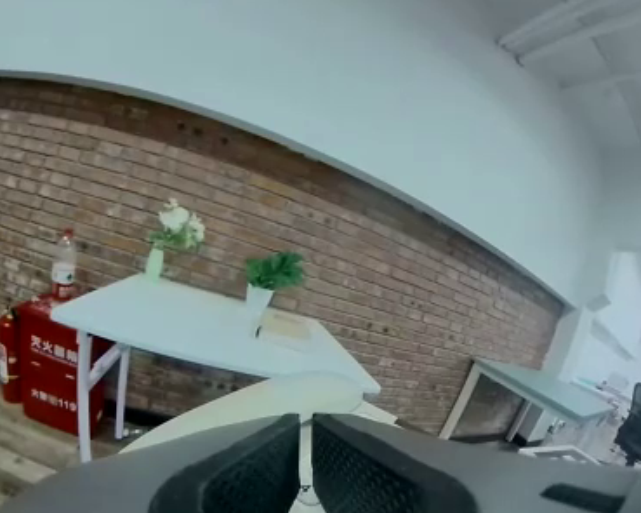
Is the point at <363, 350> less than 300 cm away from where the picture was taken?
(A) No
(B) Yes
B
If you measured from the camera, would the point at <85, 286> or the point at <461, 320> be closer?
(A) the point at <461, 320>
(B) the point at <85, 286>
B
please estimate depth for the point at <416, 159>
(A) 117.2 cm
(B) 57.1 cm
A
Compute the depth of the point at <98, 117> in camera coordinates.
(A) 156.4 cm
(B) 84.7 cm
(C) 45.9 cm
B
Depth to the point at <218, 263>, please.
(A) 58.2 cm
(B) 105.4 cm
B
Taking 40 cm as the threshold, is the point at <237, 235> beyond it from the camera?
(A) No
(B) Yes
B
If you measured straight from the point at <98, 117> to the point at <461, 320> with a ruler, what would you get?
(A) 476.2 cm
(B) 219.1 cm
B
